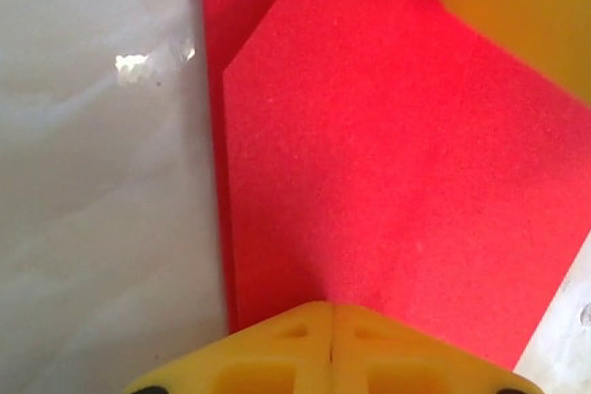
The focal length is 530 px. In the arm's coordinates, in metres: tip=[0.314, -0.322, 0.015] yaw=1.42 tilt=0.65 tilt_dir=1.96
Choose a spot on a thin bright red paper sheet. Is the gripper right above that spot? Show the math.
Thin bright red paper sheet: pixel (407, 176)
Spot straight below the gripper: (325, 326)
Error right in the image ≈ 0.017 m
Error up in the image ≈ 0.026 m
Image right, in the arm's axes = (cos(yaw), sin(yaw)) = (cos(1.42), sin(1.42)) = (0.150, 0.989)
Image up, in the arm's axes = (-sin(yaw), cos(yaw)) = (-0.989, 0.150)
Move = error right × image right + error up × image up = 0.017 × (0.150, 0.989) + 0.026 × (-0.989, 0.150) = (-0.023, 0.021) m
New position = tip + move = (0.314, -0.322) + (-0.023, 0.021) = (0.291, -0.301) m
Length of the move = √((-0.023)² + 0.021²) = 0.031 m
Lined up (within 0.02 m)? 0.031 ≥ 0.02, so no
